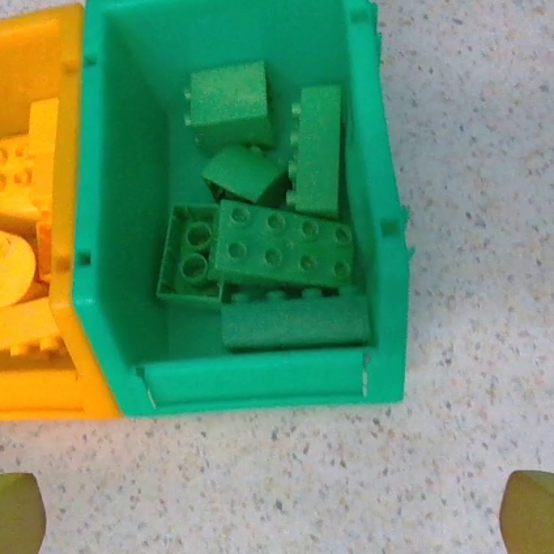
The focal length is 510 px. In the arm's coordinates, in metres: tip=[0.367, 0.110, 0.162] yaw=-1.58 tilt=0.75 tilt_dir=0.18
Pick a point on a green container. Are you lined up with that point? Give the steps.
Green container: at (152, 353)
Where the gripper would land, going straight down: (326, 472)
Offset right in the image ≈ -0.075 m
Offset up in the image ≈ 0.053 m
Image right, in the arm's axes = (cos(yaw), sin(yaw)) = (cos(-1.58), sin(-1.58)) = (-0.009, -1.000)
Image up, in the arm's axes = (-sin(yaw), cos(yaw)) = (1.000, -0.009)
Move = offset right × image right + offset up × image up = -0.075 × (-0.009, -1.000) + 0.053 × (1.000, -0.009) = (0.054, 0.075) m
New position = tip + move = (0.367, 0.110) + (0.054, 0.075) = (0.421, 0.185) m
Length of the move = √(0.054² + 0.075²) = 0.092 m
Lined up (within 0.02 m)? 0.092 ≥ 0.02, so no
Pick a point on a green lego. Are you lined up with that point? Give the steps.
Green lego: at (315, 166)
Where the gripper would land, going straight down: (326, 472)
Offset right in the image ≈ 0.003 m
Offset up in the image ≈ 0.134 m
Image right, in the arm's axes = (cos(yaw), sin(yaw)) = (cos(-1.58), sin(-1.58)) = (-0.009, -1.000)
Image up, in the arm's axes = (-sin(yaw), cos(yaw)) = (1.000, -0.009)
Move = offset right × image right + offset up × image up = 0.003 × (-0.009, -1.000) + 0.134 × (1.000, -0.009) = (0.134, -0.004) m
New position = tip + move = (0.367, 0.110) + (0.134, -0.004) = (0.501, 0.106) m
Length of the move = √(0.134² + (-0.004)²) = 0.134 m
Lined up (within 0.02 m)? 0.134 ≥ 0.02, so no
